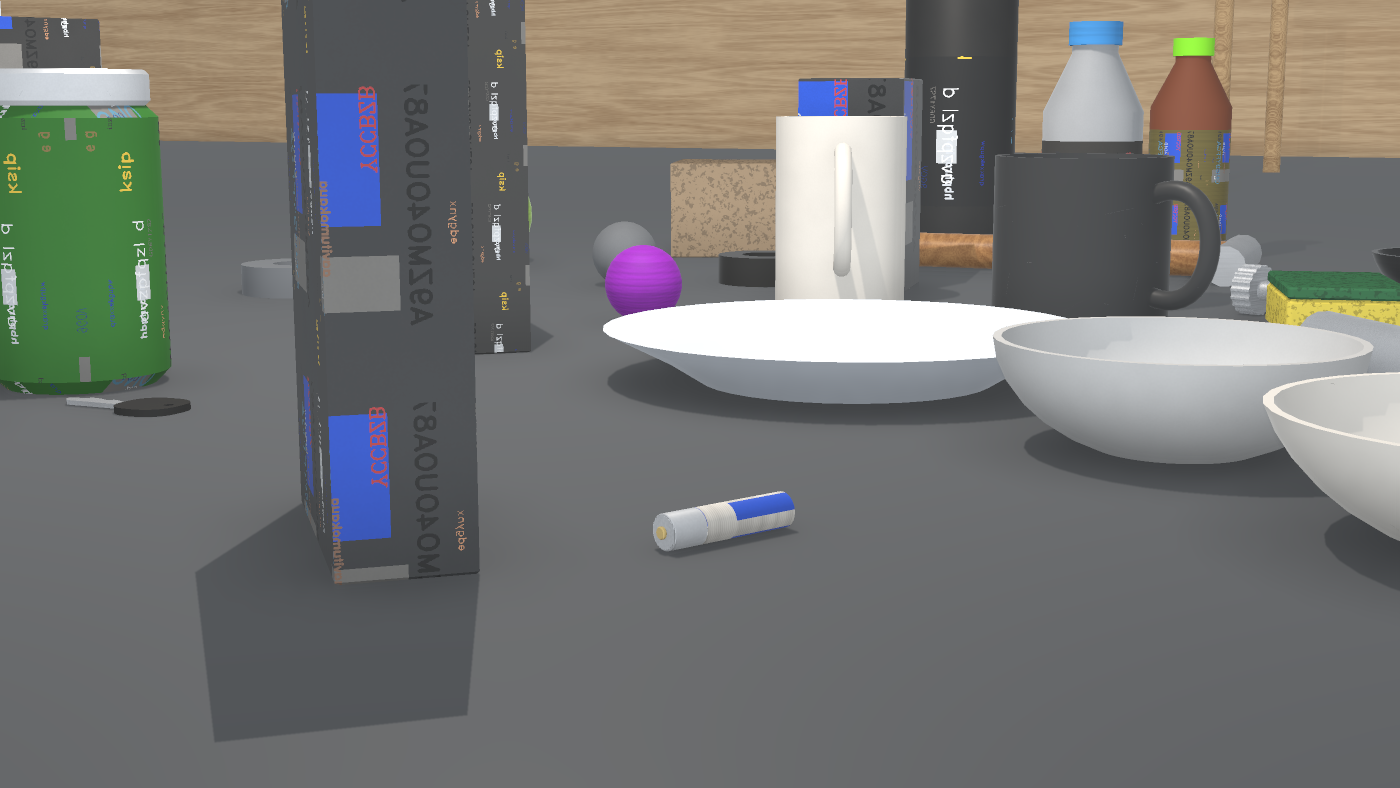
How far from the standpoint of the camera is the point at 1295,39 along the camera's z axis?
12.283 feet

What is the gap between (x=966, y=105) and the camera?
1340 mm

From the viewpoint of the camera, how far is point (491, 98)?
0.827m

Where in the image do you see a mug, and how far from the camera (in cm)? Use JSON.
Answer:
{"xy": [840, 207], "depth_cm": 97.3}

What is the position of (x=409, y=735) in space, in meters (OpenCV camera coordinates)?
(-0.057, 0.066, 0.338)

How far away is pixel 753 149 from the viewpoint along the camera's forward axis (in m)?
4.390

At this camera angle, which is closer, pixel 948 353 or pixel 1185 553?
pixel 1185 553

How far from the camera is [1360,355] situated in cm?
56.9

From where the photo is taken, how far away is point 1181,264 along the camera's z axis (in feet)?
3.934

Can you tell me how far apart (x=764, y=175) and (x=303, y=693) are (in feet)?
3.367

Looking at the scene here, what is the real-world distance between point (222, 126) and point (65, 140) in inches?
190.68

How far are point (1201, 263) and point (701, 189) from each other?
1.870 feet

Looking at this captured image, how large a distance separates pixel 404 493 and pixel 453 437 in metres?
0.019

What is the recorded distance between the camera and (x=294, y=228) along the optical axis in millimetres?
505

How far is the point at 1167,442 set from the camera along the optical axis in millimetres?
569

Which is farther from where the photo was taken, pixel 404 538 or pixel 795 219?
pixel 795 219

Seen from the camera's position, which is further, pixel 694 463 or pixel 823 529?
pixel 694 463

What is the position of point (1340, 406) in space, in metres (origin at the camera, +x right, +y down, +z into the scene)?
(0.195, 0.004, 0.530)
